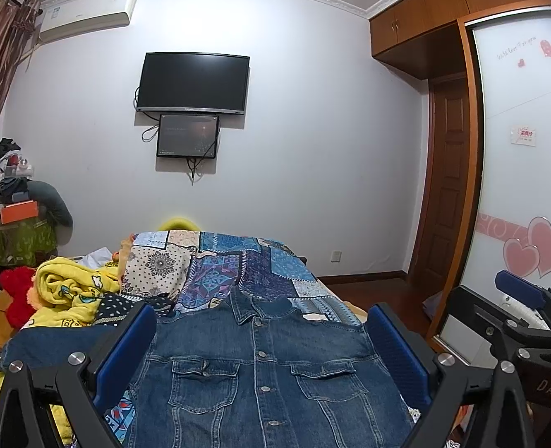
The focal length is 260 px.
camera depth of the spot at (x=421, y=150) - 212.4 centimeters
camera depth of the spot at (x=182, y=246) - 91.9 centimeters
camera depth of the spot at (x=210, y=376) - 38.8 centimeters
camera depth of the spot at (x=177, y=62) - 133.6 centimeters
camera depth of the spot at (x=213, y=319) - 55.1 centimeters
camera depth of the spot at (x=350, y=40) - 168.6 centimeters
